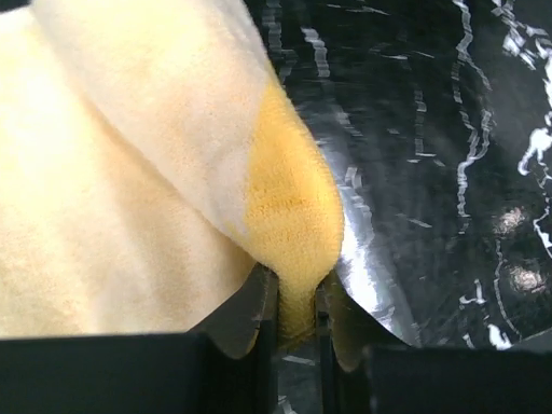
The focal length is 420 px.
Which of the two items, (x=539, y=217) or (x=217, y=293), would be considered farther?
(x=539, y=217)

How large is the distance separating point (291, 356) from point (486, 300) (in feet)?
0.280

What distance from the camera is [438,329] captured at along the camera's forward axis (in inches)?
6.73

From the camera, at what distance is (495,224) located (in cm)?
16.8

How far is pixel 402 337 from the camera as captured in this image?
0.080 meters

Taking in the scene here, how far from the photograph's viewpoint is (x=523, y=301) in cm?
17.1

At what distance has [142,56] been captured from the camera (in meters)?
0.121

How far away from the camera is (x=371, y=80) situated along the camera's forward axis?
0.163 m

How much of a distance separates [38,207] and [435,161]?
143 millimetres

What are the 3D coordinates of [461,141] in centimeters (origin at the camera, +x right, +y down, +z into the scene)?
(7.5, -2.6, 16.5)

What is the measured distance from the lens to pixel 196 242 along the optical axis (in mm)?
134

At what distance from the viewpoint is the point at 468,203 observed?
0.167 metres

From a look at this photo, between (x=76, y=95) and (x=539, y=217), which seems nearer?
(x=76, y=95)

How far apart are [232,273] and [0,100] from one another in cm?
9.1

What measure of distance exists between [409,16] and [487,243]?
0.316 ft

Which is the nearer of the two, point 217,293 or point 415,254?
point 217,293

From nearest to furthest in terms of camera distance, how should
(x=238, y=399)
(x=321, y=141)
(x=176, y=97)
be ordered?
(x=238, y=399) → (x=176, y=97) → (x=321, y=141)

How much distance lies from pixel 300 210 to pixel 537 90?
0.119m

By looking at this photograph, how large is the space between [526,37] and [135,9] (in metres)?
0.146

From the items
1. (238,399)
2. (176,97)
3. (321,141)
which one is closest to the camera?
(238,399)

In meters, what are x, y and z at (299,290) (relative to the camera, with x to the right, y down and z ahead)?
(0.007, 0.024, 0.122)

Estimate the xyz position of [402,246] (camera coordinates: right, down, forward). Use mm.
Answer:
(52, 16, 168)

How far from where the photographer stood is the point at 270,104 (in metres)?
0.124
